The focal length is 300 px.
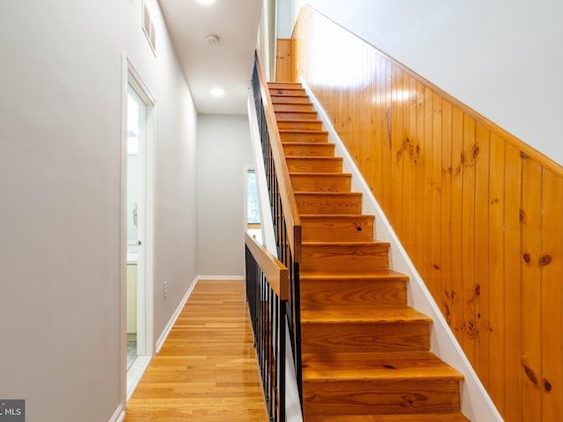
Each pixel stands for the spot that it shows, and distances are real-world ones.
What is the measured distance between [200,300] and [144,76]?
2840 millimetres

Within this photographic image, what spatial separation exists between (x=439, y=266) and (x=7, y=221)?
6.07ft

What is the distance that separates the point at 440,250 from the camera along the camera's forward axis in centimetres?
165

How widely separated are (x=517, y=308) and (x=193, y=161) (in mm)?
4394

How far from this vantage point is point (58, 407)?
110 centimetres

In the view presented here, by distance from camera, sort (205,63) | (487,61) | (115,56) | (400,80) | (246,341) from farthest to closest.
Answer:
1. (205,63)
2. (246,341)
3. (400,80)
4. (115,56)
5. (487,61)

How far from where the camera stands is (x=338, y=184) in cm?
273

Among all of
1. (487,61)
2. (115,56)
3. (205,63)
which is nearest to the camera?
(487,61)

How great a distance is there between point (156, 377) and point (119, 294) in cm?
88

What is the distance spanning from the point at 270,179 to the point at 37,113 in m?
1.46

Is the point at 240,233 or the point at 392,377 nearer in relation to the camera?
the point at 392,377

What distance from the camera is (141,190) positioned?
243 centimetres

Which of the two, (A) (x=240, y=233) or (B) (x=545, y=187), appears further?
(A) (x=240, y=233)

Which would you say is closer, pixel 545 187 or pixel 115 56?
pixel 545 187

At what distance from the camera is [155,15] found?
95.9 inches

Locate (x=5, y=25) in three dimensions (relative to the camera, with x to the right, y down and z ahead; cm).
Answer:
(-79, -53, 84)

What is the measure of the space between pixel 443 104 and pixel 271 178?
3.74ft

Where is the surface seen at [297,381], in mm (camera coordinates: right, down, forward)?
(68, 750, 1334)

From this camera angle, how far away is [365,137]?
2533mm

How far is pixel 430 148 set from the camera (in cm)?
173

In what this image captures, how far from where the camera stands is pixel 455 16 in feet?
4.94

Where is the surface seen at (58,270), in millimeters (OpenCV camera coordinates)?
(-828, 221, 1106)

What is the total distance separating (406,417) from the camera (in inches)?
55.3
